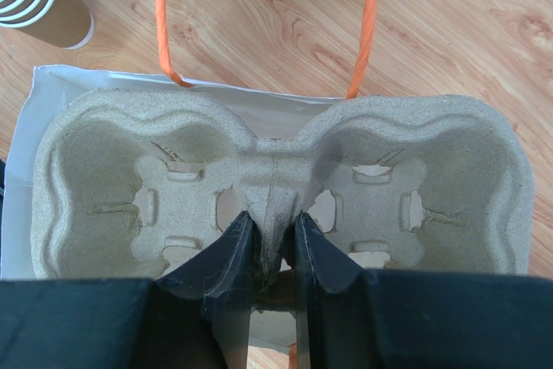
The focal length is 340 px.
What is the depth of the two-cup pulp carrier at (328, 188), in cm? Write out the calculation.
True size ≈ 21.2 cm
Endpoints: (33, 183), (532, 192)
Size in the image = √((532 − 33)² + (192 − 183)²) = 499 px
Distance = focal length × true size / size in the image = 340 × 21.2 / 499 = 14.4 cm
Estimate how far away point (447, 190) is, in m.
0.159
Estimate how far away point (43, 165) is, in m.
0.143
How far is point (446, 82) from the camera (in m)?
0.407
